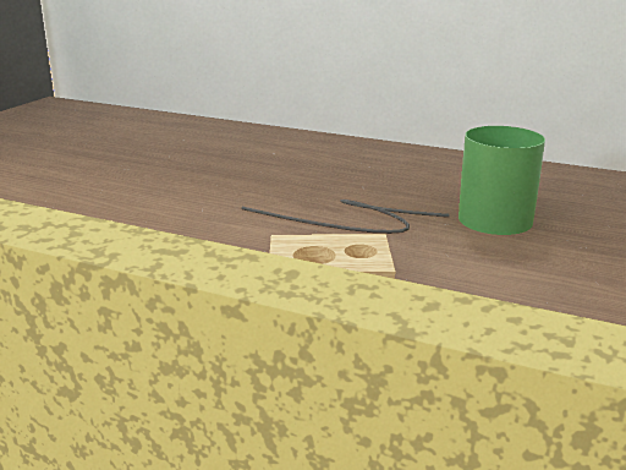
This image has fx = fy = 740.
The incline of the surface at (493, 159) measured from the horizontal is 90 deg.
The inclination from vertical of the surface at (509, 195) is 1 deg.
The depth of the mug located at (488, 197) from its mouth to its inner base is 4.0 inches.
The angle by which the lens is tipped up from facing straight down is 66 deg.
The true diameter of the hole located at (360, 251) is 1.4 inches.
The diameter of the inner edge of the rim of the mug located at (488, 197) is 3.5 inches.
